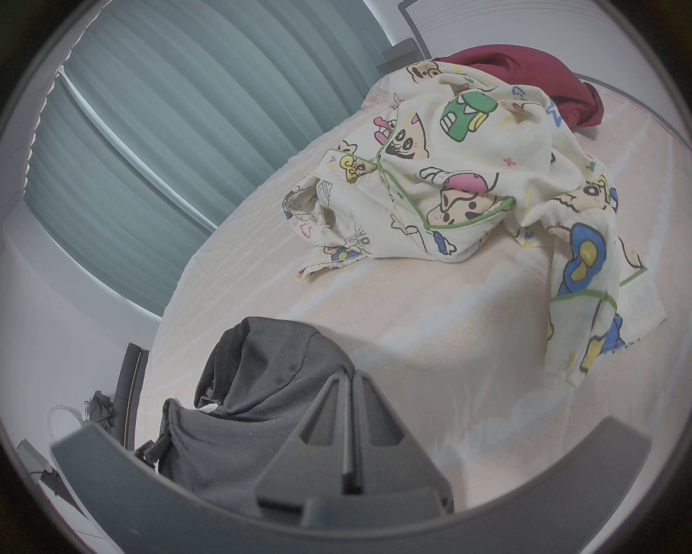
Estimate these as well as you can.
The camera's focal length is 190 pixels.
[INFO] estimated 3D distance, the surface at (377,364) to the surface at (380,405): 5.9 centimeters
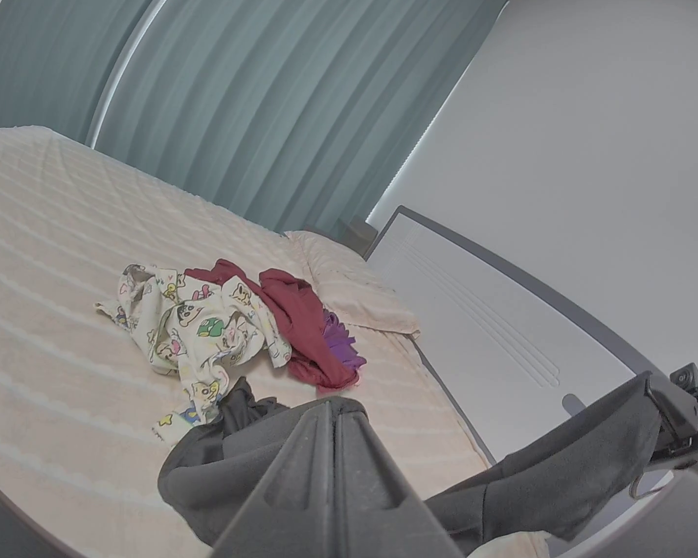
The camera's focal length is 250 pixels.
[INFO] estimated 3D distance, the surface at (163,191) to the surface at (176,224): 31.2 centimeters
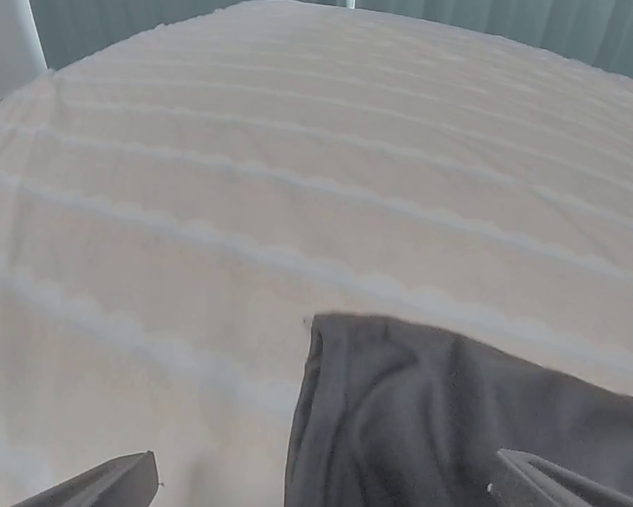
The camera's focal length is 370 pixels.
[INFO] estimated 3D distance, the surface at (93,329) to the surface at (315,271): 11.8 centimeters
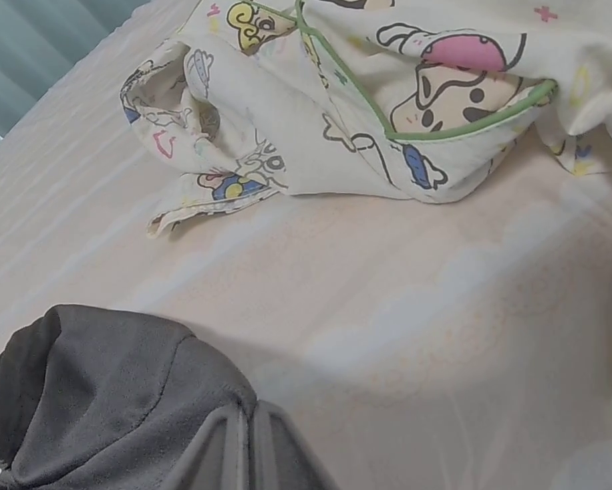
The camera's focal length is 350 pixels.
[INFO] estimated 3D distance, the surface at (546,249) to the surface at (85,255): 28.0 centimeters
